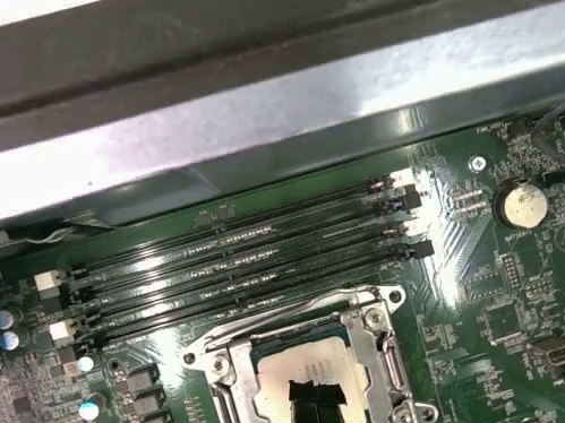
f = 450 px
How far is the round coin battery near (519,207) from me, looking through this camera (cm)? Answer in a sentence.
Answer: The distance from the camera to the round coin battery near (519,207) is 19.7 centimeters.
Estimate how far from the lens point (418,404) is. Measure in cm. Answer in a sentence.
Answer: In camera coordinates, point (418,404) has a depth of 19.8 centimeters.
Which is at a greater distance from the camera, point (156,224) or point (101,138)? Answer in a sentence.
Answer: Between point (156,224) and point (101,138), the more distant from the lens is point (156,224).
What depth would a depth sensor at the camera report for point (275,361) (cm)? Answer in a sentence.
Answer: From the lens, point (275,361) is about 18.9 centimeters away.
The round coin battery near (519,207) to point (418,404), how far (cm)? Answer in a sentence.
Answer: From the round coin battery near (519,207) to point (418,404) it is 10.0 centimeters.
How far away does point (379,207) sit from the point where this was shot (cm)? Answer in a sentence.
Answer: Measured from the camera, point (379,207) is 19.7 centimeters away.
